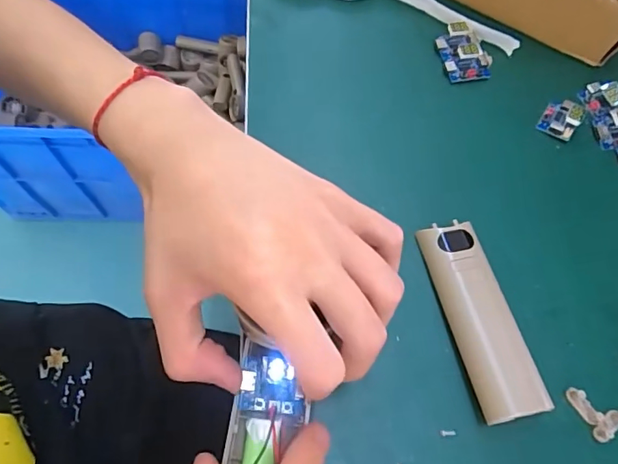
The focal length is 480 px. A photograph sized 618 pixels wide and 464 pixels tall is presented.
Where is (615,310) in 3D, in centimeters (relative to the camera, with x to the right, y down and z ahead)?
(17.2, 4.3, 27.7)

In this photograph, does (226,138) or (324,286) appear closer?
(324,286)

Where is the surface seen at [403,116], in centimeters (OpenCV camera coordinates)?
(6.6, -8.3, 33.4)

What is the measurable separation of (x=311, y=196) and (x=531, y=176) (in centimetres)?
18.0

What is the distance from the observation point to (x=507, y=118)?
0.33m

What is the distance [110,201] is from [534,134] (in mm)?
809

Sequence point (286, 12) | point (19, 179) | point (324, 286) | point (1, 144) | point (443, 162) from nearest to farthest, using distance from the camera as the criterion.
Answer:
point (324, 286) < point (443, 162) < point (286, 12) < point (1, 144) < point (19, 179)

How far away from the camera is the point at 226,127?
229 millimetres

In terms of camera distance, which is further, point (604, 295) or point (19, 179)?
point (19, 179)

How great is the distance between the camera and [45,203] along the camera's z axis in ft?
3.06

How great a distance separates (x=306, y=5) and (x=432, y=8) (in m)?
0.10

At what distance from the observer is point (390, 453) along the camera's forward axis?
0.24 m

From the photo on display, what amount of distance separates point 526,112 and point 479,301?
14.8 centimetres

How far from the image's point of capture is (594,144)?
320 millimetres

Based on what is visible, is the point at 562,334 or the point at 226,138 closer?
the point at 226,138

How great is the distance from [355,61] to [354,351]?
231 mm

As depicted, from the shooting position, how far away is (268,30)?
0.36 m

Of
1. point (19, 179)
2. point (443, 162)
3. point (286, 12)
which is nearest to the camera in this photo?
point (443, 162)

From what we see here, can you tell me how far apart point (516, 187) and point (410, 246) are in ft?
0.29

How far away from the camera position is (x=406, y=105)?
0.34 m

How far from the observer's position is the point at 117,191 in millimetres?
870

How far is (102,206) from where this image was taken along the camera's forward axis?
945 millimetres

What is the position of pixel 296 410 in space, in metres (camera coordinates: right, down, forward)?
(-0.006, 0.079, 0.221)
